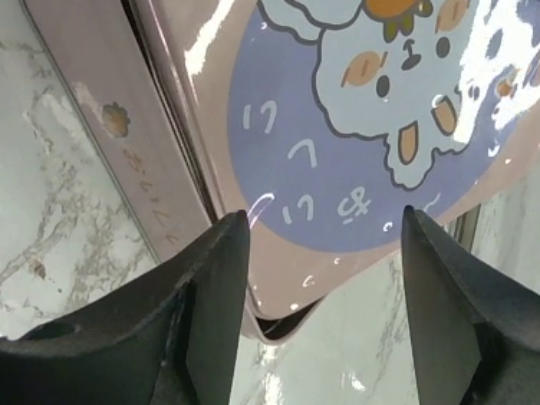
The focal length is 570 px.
From the point at [128, 211] to the lid at [392, 52] it is five inches.
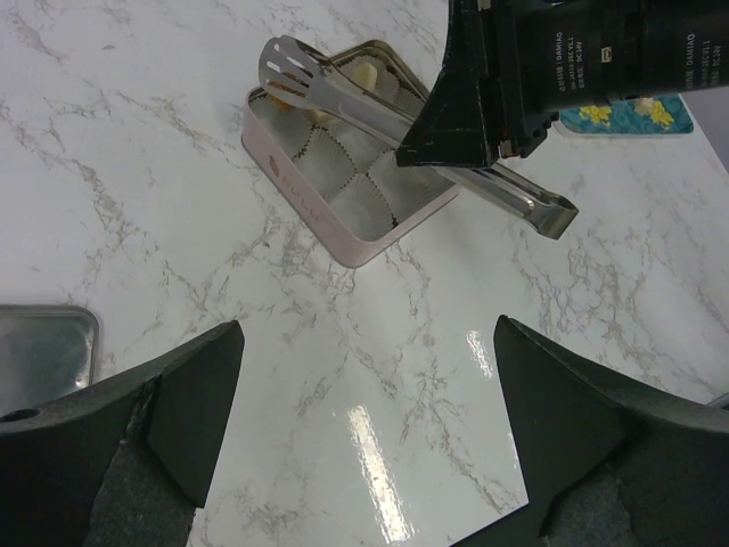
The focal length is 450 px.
From the tin at [299, 188] to the grey metal lid at [40, 353] it is nine inches.
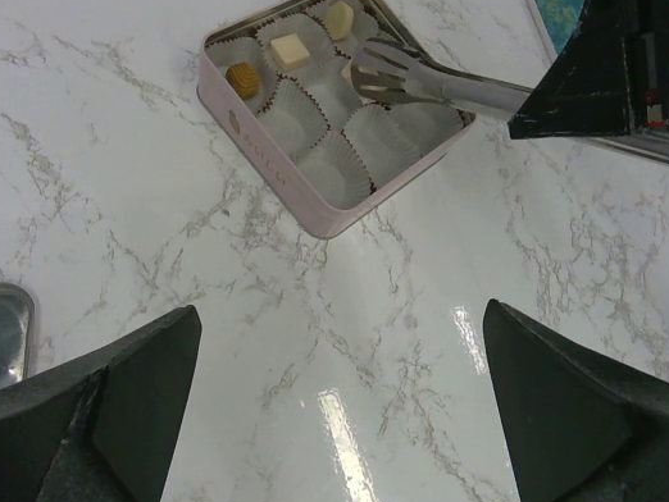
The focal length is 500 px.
From the point at [295, 72] to the point at [636, 18] it is eleven inches.
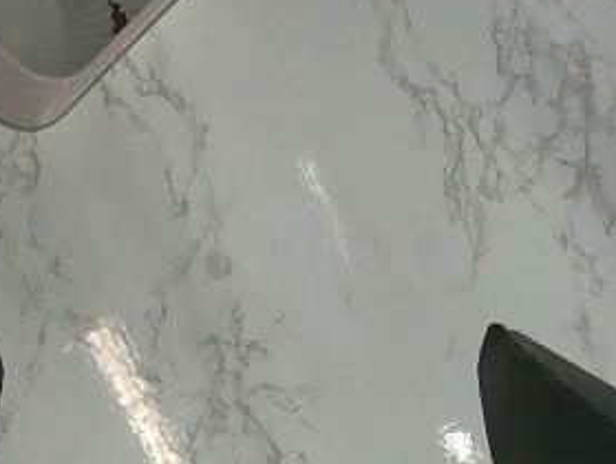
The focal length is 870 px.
From the point at [62, 177] to the pink tin at [1, 91] it is two inches.
